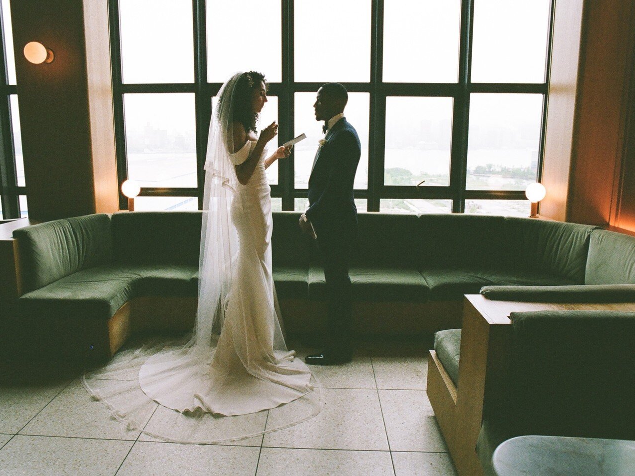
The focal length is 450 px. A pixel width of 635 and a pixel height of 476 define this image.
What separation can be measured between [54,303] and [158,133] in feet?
7.18

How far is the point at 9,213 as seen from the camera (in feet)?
15.9

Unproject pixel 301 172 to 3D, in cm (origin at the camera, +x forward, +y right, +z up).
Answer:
(463, -16, 66)

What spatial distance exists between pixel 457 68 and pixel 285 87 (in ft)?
5.53

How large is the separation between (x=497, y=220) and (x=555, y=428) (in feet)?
9.18

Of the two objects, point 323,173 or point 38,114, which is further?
point 38,114

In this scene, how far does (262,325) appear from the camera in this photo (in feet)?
9.76

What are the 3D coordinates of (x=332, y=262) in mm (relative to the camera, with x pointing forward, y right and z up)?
(3156, 100, -171)

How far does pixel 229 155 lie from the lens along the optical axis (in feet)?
9.39

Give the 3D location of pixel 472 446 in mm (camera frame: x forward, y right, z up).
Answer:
(1873, 629, -850)

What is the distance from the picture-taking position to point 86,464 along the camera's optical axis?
2.11 m

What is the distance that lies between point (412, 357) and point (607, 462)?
245 centimetres

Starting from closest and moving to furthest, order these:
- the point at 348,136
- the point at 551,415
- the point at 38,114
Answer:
the point at 551,415 < the point at 348,136 < the point at 38,114

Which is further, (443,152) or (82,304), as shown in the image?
(443,152)

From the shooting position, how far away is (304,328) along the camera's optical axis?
371 cm

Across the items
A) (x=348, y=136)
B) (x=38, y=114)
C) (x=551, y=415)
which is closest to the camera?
(x=551, y=415)

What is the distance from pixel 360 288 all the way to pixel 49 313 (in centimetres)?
224

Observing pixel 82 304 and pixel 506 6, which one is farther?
pixel 506 6

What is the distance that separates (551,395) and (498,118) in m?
3.57

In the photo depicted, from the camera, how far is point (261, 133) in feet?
9.39

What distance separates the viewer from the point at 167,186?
469cm

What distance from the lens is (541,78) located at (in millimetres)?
4497

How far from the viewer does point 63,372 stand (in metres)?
3.04
